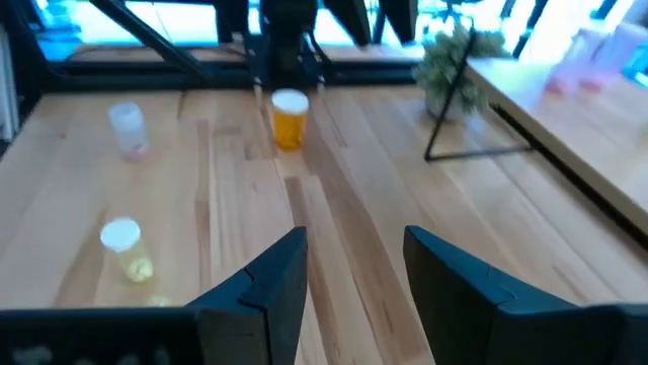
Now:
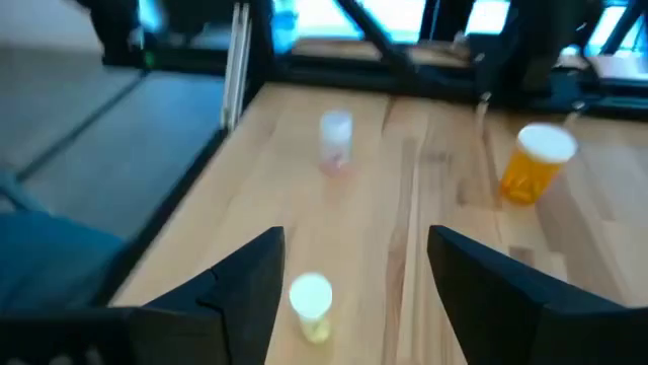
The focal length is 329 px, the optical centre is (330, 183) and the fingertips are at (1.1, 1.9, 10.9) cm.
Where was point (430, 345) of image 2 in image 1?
[235, 252]
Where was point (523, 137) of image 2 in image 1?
[277, 101]
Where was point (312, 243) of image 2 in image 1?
[125, 215]
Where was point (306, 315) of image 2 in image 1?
[118, 250]
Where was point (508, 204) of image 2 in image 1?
[282, 152]
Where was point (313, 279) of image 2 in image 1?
[124, 222]
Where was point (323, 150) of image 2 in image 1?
[120, 142]
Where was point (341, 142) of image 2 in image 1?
[136, 131]
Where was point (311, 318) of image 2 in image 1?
[122, 250]
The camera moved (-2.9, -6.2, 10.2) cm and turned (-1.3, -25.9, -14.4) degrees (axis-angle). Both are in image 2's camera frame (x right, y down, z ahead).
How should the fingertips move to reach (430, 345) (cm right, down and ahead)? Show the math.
Same point in image 1: (235, 252)
Lens distortion: small
Without the rotation = (235, 252) rotated by (1.3, 25.9, 14.4) degrees = (373, 236)
Shift in y = 236 − 345 = -109 px
Pixels from centre = 236 − 183 = 53 px
Depth = (focal length × move down − pixels from centre × move ahead) / shift = (329 × (-6.2) − 53 × 10.2) / (-109) = (-2039.8 − 540.6) / (-109) = -2580.4 / (-109) = 23.7 cm
Right of the camera ≈ 7.3 cm
Down from the camera ≈ 11.8 cm
From the fingertips = (right, down, depth) − fingertips = (7.3, 11.8, 23.7) − (1.1, 1.9, 10.9) = (6.2, 9.9, 12.8) cm
Is that point where the fingertips would close? no
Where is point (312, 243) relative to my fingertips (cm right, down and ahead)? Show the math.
Same point in image 1: (125, 215)
Lens distortion: small
Without the rotation = (125, 215) rotated by (1.3, 25.9, 14.4) degrees = (294, 176)
Shift in y = 176 − 243 = -67 px
Pixels from centre = 176 − 183 = -7 px
Depth = (focal length × move down − pixels from centre × move ahead) / shift = (329 × (-6.2) − (-7) × 10.2) / (-67) = (-2039.8 − (-71.4)) / (-67) = -1968.4 / (-67) = 29.4 cm
Right of the camera = (x − centre x) × depth / focal length = (312 − 330) × 29.4 / 329 = -1.6 cm
Down from the camera = (y − centre y) × depth / focal length = (243 − 183) × 29.4 / 329 = 5.4 cm
From the fingertips = (right, down, depth) − fingertips = (-1.6, 5.4, 29.4) − (1.1, 1.9, 10.9) = (-2.7, 3.5, 18.5) cm
Is that point where the fingertips would close? no
